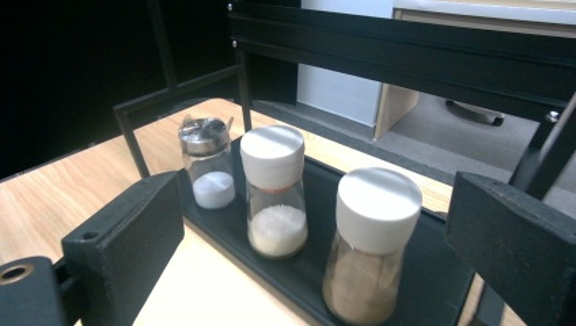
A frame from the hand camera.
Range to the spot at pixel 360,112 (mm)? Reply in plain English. Around 1783 mm.
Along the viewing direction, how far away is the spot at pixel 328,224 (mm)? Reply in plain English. Estimated at 342 mm.
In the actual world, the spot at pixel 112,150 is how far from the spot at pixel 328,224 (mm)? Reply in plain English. Around 410 mm.
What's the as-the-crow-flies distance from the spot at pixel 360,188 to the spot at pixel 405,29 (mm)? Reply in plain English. Around 163 mm.
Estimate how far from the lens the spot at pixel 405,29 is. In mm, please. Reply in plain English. Roughly 265 mm.
